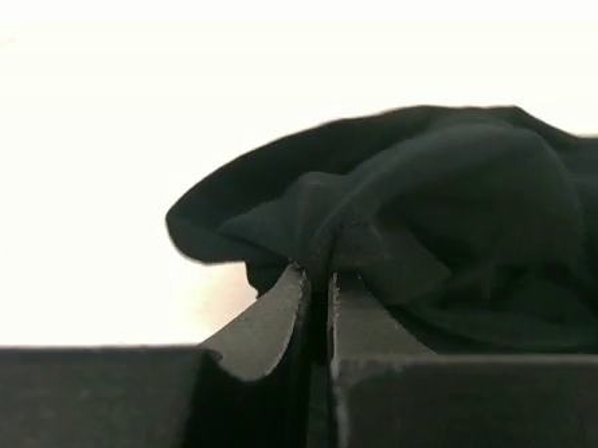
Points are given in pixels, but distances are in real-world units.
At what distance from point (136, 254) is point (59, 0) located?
8.79 inches

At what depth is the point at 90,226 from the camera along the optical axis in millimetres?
415

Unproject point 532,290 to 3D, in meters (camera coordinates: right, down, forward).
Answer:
(0.107, 0.031, 0.233)

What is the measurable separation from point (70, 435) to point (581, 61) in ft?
1.590

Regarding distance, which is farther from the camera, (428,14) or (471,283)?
(428,14)

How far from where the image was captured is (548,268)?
23.8 centimetres

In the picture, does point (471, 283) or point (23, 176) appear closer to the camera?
point (471, 283)

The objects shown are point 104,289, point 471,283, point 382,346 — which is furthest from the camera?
point 104,289

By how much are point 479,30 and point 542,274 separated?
0.882 feet

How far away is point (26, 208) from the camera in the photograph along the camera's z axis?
0.419 m

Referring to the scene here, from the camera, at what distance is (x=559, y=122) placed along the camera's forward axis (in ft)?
1.349

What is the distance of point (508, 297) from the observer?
228 mm

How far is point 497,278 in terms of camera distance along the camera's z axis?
22.8 centimetres

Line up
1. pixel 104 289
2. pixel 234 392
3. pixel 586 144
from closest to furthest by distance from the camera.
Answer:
pixel 234 392
pixel 586 144
pixel 104 289

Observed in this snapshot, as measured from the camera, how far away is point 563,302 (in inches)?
9.21

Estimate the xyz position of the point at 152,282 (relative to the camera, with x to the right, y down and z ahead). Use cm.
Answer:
(-10.9, 4.3, 40.7)

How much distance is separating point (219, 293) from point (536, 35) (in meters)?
0.338

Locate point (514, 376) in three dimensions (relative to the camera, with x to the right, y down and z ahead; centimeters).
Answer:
(1.4, 1.0, 3.3)

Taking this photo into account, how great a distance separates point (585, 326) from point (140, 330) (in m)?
0.303

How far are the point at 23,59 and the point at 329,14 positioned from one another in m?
0.251

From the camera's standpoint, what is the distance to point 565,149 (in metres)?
0.280

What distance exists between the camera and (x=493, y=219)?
8.87 inches

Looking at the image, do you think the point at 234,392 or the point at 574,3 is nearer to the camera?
the point at 234,392
